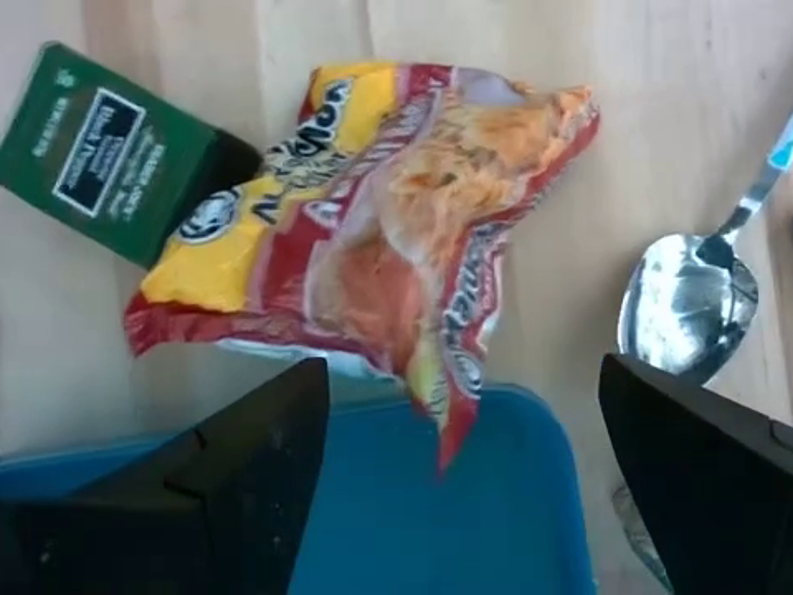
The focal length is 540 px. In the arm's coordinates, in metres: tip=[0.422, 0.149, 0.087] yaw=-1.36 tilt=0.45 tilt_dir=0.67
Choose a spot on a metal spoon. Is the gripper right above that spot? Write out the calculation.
Metal spoon: at (689, 299)
Where the gripper would land: (508, 353)
Gap right in the picture ~ 0.060 m
Gap up in the picture ~ 0.020 m
Picture right, in the arm's axes = (cos(yaw), sin(yaw)) = (cos(-1.36), sin(-1.36)) = (0.209, -0.978)
Picture up, in the arm's axes = (-sin(yaw), cos(yaw)) = (0.978, 0.209)
Move = gap right * picture right + gap up * picture up = 0.060 * (0.209, -0.978) + 0.020 * (0.978, 0.209) = (0.032, -0.054) m
Target = tip + move = (0.422, 0.149) + (0.032, -0.054) = (0.454, 0.095) m
Distance to move = sqrt(0.032**2 + (-0.054)**2) = 0.063 m
Lined up (within 0.02 m)? 0.063 >= 0.02, so no
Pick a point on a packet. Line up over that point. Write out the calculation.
Packet: at (334, 257)
Where the gripper would land: (508, 353)
Gap right in the picture ~ -0.038 m
Gap up in the picture ~ 0.029 m
Picture right, in the arm's axes = (cos(yaw), sin(yaw)) = (cos(-1.36), sin(-1.36)) = (0.209, -0.978)
Picture up, in the arm's axes = (-sin(yaw), cos(yaw)) = (0.978, 0.209)
Move = gap right * picture right + gap up * picture up = -0.038 * (0.209, -0.978) + 0.029 * (0.978, 0.209) = (0.020, 0.043) m
Target = tip + move = (0.422, 0.149) + (0.020, 0.043) = (0.442, 0.192) m
Distance to move = sqrt(0.020**2 + 0.043**2) = 0.047 m
Lined up before moving (within 0.02 m)? 0.047 >= 0.02, so no
